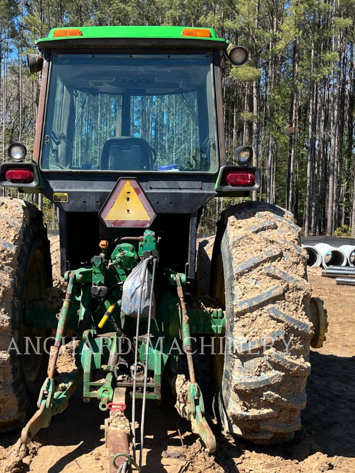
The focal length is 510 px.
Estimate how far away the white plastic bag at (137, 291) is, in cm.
328.1
